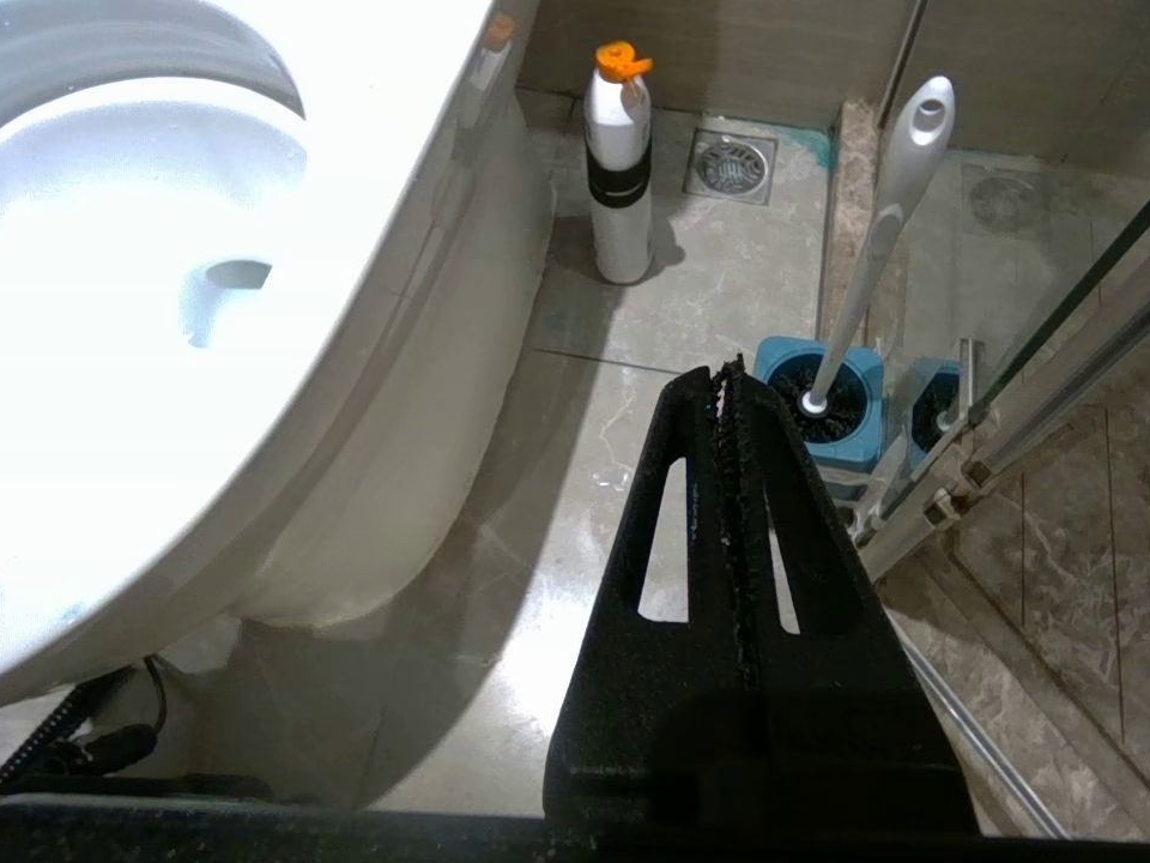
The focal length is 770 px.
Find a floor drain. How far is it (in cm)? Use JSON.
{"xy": [730, 167], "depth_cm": 89.2}
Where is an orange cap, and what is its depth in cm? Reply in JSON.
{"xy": [617, 62], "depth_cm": 58.6}
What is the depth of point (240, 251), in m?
0.581
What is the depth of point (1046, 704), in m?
0.627
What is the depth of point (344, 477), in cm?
51.1
